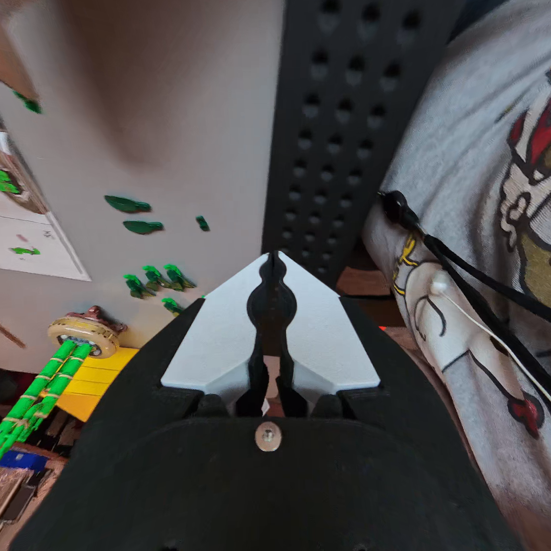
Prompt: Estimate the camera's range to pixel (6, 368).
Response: roughly 624 millimeters

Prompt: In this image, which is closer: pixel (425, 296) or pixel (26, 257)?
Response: pixel (425, 296)

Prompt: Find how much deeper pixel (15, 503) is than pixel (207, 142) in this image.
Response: roughly 2387 millimeters

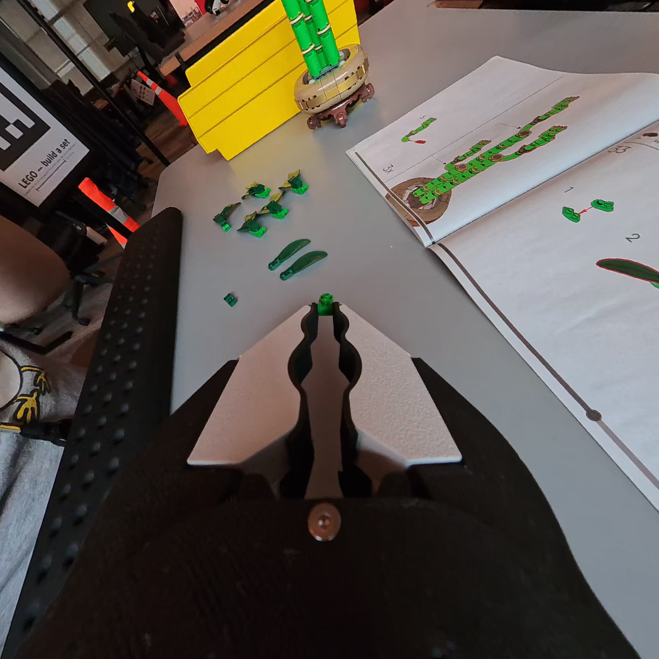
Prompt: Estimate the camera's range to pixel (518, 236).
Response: roughly 171 millimeters

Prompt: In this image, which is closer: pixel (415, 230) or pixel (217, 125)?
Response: pixel (415, 230)

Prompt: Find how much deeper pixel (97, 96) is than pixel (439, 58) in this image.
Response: roughly 4391 millimeters

